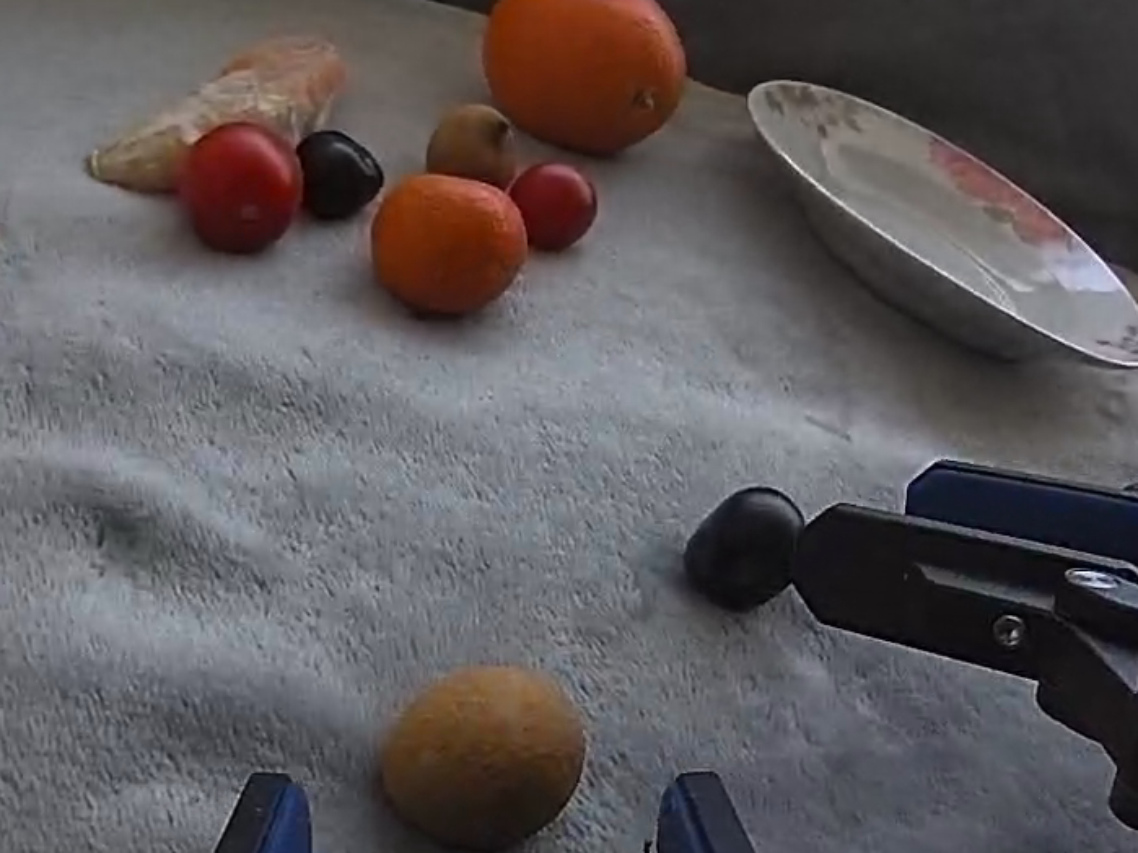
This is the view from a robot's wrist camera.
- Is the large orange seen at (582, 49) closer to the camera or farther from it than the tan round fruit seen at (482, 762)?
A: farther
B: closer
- A
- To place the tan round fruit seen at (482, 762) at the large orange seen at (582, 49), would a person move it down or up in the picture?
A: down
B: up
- B
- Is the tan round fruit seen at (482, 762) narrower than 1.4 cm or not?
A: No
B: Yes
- A
